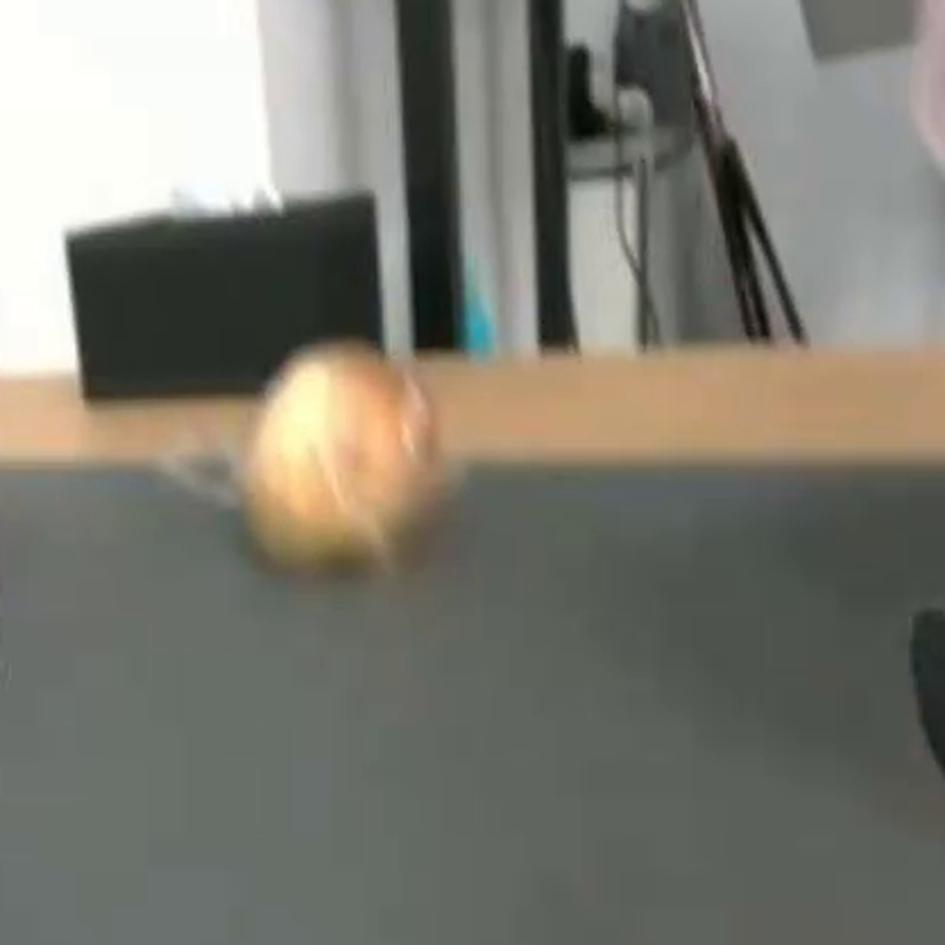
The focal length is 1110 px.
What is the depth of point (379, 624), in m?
0.429
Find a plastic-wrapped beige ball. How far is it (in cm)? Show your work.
Pixel: (345, 438)
Edges: (245, 456), (440, 456)
Size in the image = 440 - 245 = 195 px
Actual size: about 8.3 cm
Depth = focal length * actual size / size in the image = 1110 * 8.3 / 195 = 47.2 cm
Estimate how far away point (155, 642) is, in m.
0.438
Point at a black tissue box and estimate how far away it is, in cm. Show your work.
Pixel: (196, 302)
Edges: (76, 318), (380, 285)
Size in the image = sqrt((380 - 76)^2 + (318 - 285)^2) = 306 px
Actual size: about 22.5 cm
Depth = focal length * actual size / size in the image = 1110 * 22.5 / 306 = 81.6 cm
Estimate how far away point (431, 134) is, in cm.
96.5
